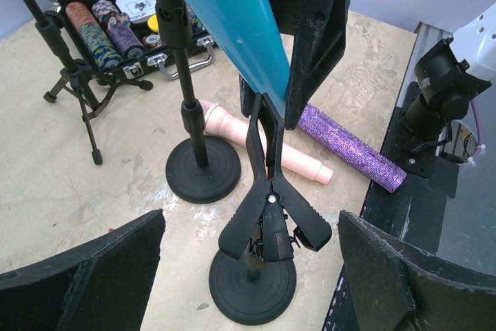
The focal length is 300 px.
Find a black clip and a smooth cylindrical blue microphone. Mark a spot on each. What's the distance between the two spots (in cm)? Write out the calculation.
Black clip: pixel (271, 196), depth ≈ 13.5 cm
Smooth cylindrical blue microphone: pixel (239, 22), depth ≈ 13.8 cm
Difference in the image plane ≈ 8.2 cm
Depth difference = 13.8 - 13.5 = 0.3 cm
Total distance = √(difference in the image plane² + depth difference²) = √(8.2² + 0.3²) = 8.2 cm
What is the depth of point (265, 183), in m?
0.14
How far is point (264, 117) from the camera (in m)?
0.15
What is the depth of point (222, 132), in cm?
45.0
